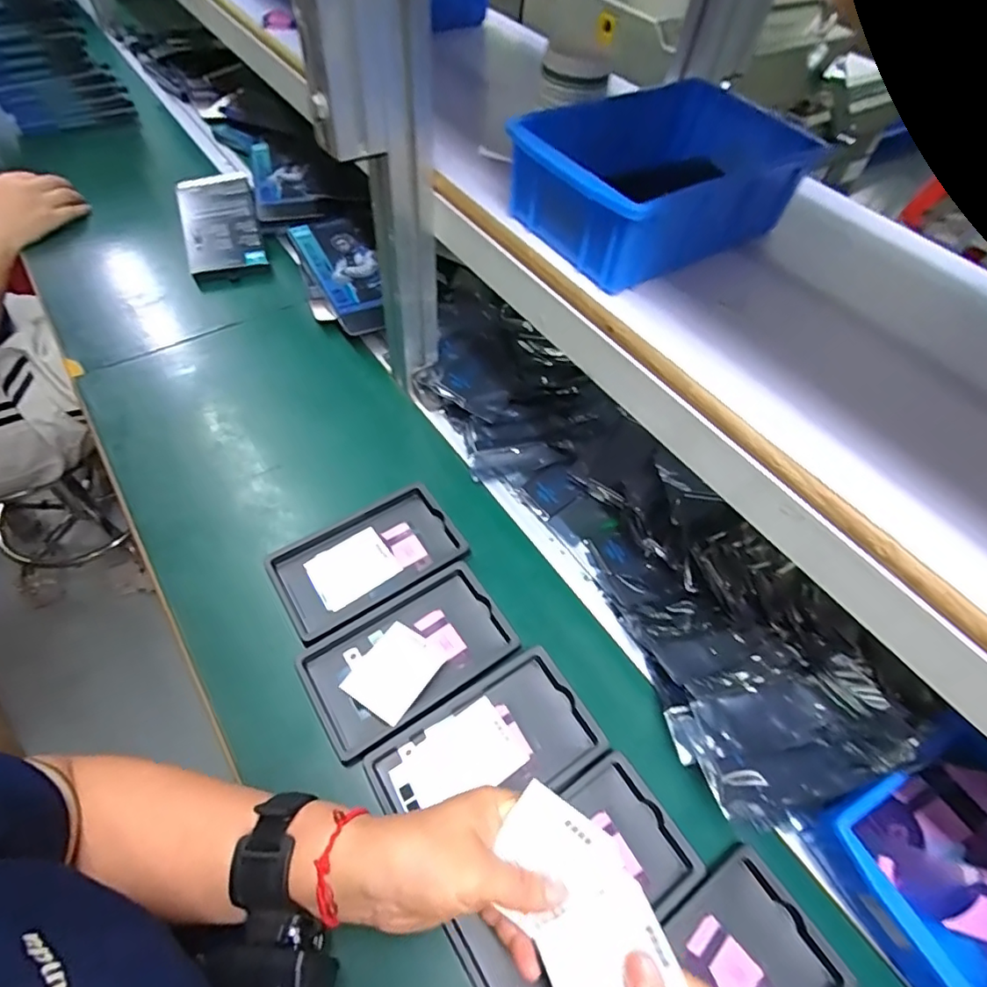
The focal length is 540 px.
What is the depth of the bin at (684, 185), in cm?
39.1
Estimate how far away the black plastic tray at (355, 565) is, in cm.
48.7
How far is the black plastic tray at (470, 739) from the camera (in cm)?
40.3
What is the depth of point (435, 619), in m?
0.429
